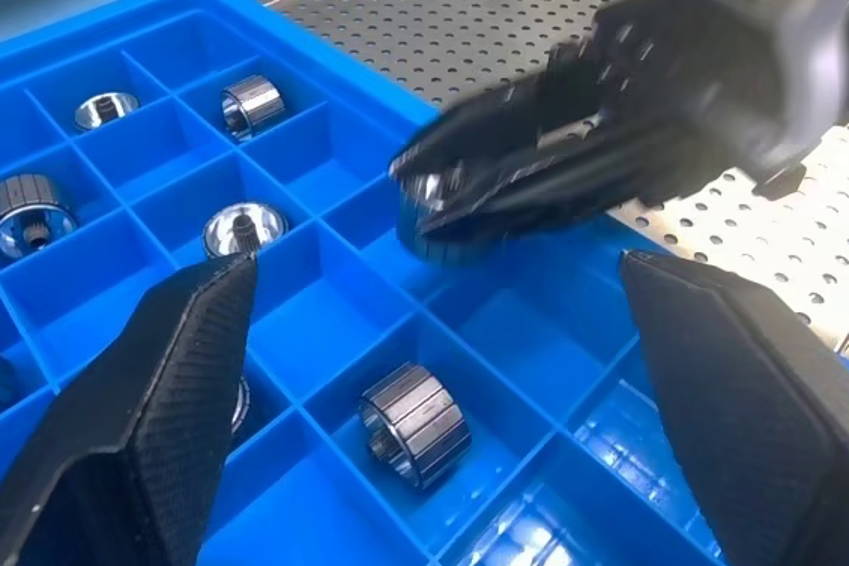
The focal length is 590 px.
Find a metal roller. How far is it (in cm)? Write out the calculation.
Position in the image: (416, 427)
Edges: (376, 384), (448, 467)
Size in pixels = √((448 - 376)² + (467 - 384)²) = 110 px
Physical size ≈ 3.2 cm
Depth = focal length · physical size / size in pixels = 590 · 3.2 / 110 = 17.2 cm
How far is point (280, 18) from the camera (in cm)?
29.9
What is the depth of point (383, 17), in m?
0.419
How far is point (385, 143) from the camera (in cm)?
25.5
